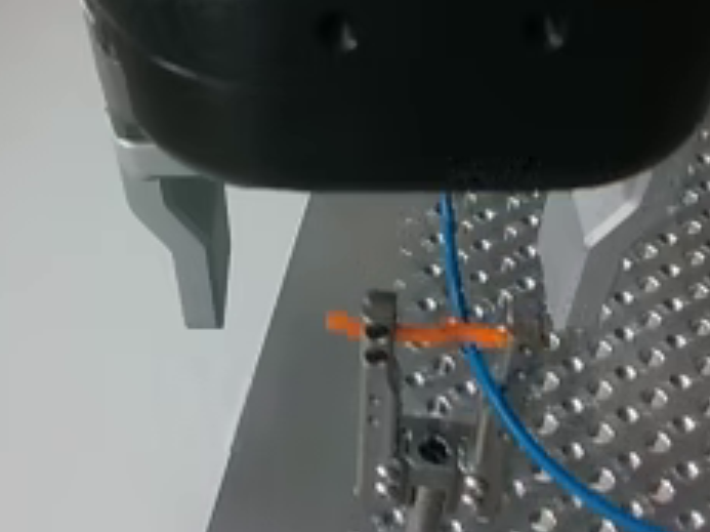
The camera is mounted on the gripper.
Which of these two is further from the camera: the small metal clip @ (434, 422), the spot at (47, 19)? the spot at (47, 19)
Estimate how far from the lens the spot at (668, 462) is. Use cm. about 34.2 cm
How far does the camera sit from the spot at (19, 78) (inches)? about 63.9 in
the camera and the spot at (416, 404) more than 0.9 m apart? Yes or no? no
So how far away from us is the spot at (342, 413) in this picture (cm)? about 35.2 cm
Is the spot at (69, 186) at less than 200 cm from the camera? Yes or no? yes
